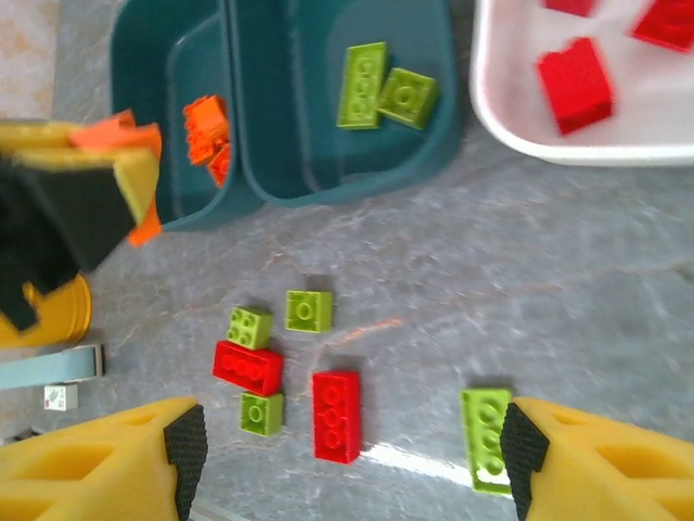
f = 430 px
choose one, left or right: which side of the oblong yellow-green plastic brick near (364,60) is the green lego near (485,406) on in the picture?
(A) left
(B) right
B
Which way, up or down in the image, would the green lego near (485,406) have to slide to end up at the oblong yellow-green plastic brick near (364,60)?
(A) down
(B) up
B
